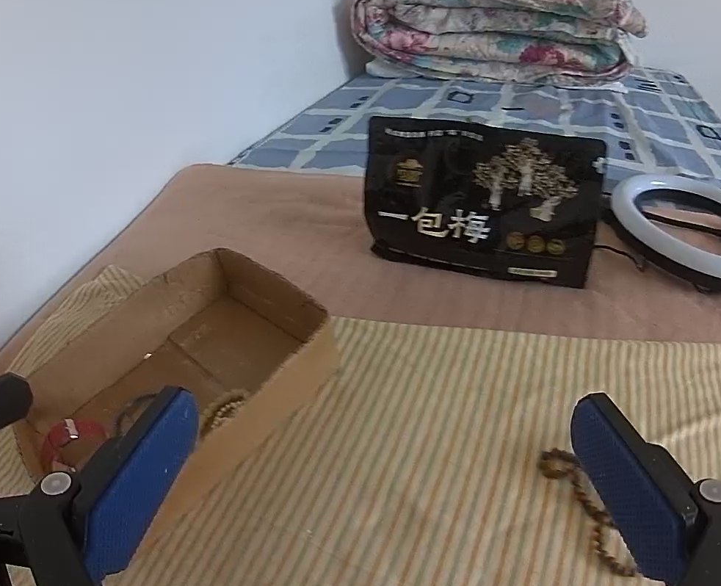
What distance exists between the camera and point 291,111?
95.9cm

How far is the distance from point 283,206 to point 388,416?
0.357 metres

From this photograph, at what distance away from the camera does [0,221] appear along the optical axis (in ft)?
1.382

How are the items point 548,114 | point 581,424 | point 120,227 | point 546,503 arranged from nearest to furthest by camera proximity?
point 581,424 < point 546,503 < point 120,227 < point 548,114

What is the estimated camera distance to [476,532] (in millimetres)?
257

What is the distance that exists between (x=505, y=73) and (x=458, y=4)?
0.696 feet

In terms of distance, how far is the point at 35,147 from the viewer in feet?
1.456

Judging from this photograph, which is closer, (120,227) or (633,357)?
(633,357)

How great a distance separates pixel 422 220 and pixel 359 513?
11.00 inches

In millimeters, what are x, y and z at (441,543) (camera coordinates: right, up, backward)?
(50, -162, -255)

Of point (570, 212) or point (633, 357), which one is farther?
point (570, 212)

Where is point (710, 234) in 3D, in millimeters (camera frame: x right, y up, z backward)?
(439, 65, -440)

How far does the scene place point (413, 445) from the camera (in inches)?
12.37

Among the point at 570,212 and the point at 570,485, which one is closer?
the point at 570,485

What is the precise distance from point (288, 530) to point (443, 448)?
0.408 ft

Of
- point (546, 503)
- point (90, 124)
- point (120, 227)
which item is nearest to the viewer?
point (546, 503)

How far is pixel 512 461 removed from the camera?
292 millimetres

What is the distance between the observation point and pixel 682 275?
1.257 ft

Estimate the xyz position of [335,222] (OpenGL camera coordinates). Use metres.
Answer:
(-0.032, 0.088, -0.557)

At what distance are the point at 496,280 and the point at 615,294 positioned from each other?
0.411ft

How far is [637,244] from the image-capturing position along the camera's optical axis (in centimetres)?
42.3

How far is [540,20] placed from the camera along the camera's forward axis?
87.0 centimetres

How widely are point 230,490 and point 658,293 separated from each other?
1.421 ft
